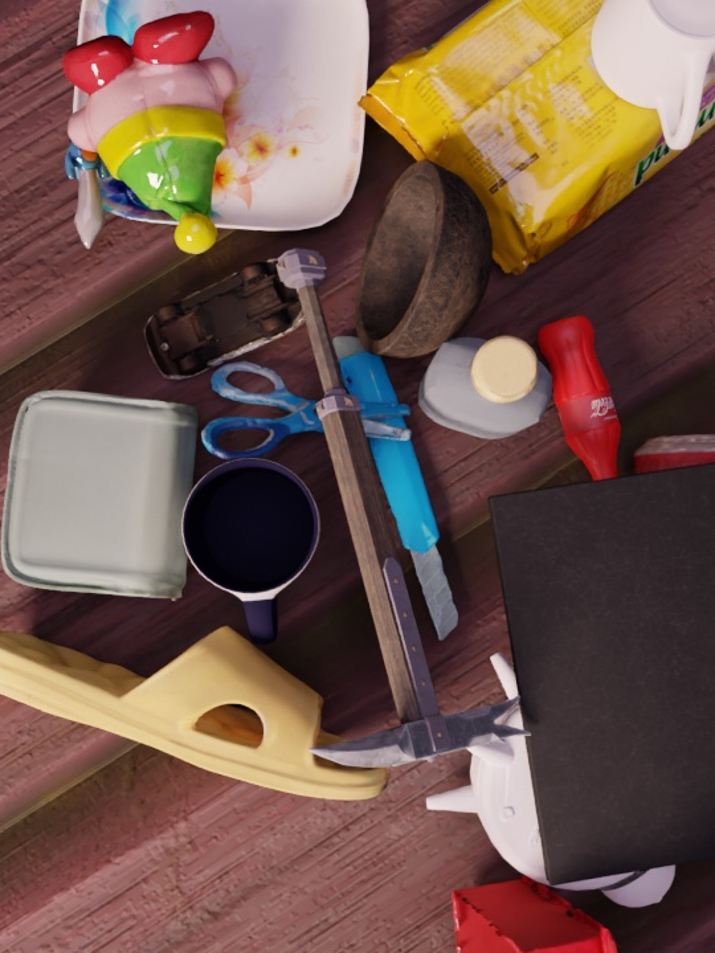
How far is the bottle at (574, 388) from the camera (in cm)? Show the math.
Edges: (561, 319), (605, 479)
Real span ≈ 10.8 cm
Span in pixels = √((605 - 561)² + (479 - 319)²) = 166 px
Focal length ≈ 1210 px
Distance from the camera = focal length · real span / span in pixels = 1210 · 10.8 / 166 = 78.7 cm
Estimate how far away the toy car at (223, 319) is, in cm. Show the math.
Edges: (150, 357), (293, 289)
Real span ≈ 10.1 cm
Span in pixels = √((293 - 150)² + (357 - 289)²) = 158 px
Distance from the camera = focal length · real span / span in pixels = 1210 · 10.1 / 158 = 77.3 cm
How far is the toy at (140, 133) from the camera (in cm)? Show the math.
Edges: (184, 12), (184, 252)
Real span ≈ 14.7 cm
Span in pixels = 252 - 12 = 240 px
Distance from the camera = focal length · real span / span in pixels = 1210 · 14.7 / 240 = 74.1 cm
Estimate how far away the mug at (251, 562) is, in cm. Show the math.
Edges: (257, 458), (258, 644)
Real span ≈ 11.4 cm
Span in pixels = √((258 - 257)² + (644 - 458)²) = 186 px
Distance from the camera = focal length · real span / span in pixels = 1210 · 11.4 / 186 = 74.2 cm
